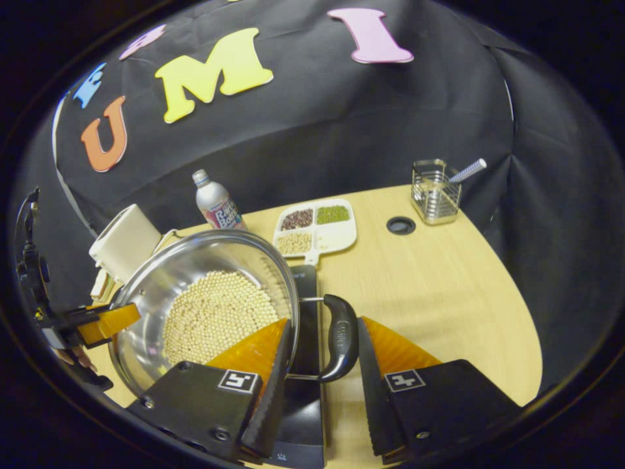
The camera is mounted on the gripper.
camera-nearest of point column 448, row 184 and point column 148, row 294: Point column 148, row 294
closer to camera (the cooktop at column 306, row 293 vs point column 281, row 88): The cooktop at column 306, row 293
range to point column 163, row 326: 20.5 centimeters
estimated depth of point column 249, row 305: 20.7 centimeters
